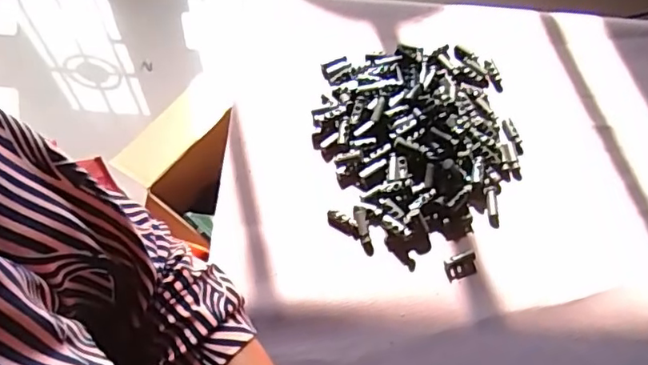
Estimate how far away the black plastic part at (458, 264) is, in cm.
42.5
